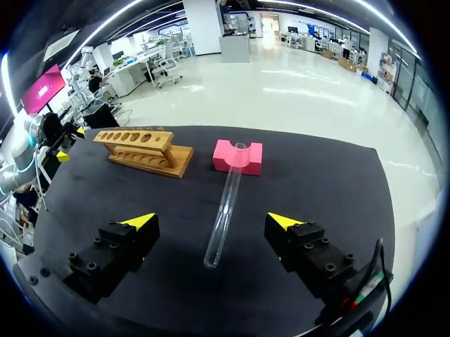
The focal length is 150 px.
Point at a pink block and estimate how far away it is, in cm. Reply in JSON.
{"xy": [249, 158], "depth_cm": 23.1}
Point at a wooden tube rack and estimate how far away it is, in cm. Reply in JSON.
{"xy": [152, 145], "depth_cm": 21.5}
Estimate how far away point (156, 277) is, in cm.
16.3
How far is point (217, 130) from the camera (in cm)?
33.8
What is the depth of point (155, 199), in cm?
25.0
